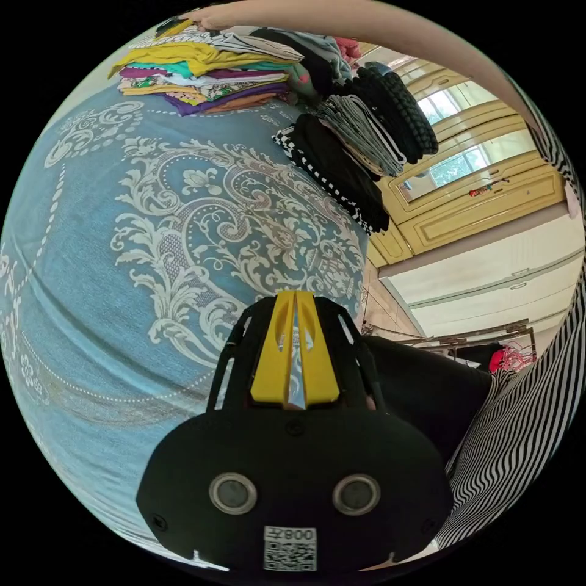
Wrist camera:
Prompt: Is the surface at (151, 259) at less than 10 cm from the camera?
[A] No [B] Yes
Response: A

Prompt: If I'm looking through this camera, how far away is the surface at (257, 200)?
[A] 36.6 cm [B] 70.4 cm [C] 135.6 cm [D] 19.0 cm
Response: A

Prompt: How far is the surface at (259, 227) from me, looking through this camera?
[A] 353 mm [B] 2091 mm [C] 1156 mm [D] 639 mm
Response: A

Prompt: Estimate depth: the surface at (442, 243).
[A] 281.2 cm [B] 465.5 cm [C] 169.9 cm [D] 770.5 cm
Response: C

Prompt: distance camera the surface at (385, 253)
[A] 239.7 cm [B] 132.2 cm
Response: A

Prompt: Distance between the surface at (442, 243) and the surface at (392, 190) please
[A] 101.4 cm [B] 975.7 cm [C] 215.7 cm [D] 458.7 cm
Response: A

